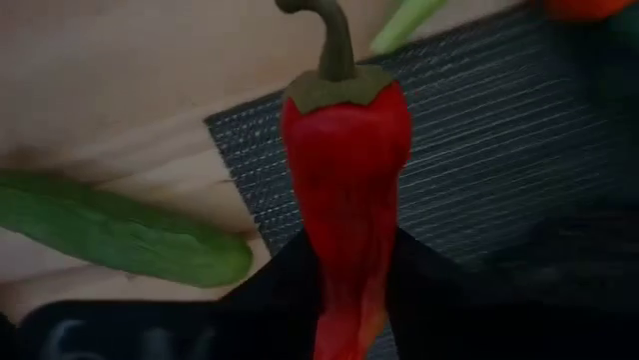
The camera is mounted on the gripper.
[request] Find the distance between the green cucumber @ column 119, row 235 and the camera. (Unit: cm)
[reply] approximately 18.3cm
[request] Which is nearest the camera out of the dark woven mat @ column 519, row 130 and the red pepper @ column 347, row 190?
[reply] the red pepper
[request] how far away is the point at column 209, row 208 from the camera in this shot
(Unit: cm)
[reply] approximately 21.3cm
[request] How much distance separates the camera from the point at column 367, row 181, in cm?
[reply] approximately 7.5cm
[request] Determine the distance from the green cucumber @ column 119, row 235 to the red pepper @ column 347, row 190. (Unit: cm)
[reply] approximately 16.5cm
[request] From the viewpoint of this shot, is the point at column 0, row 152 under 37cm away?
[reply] yes
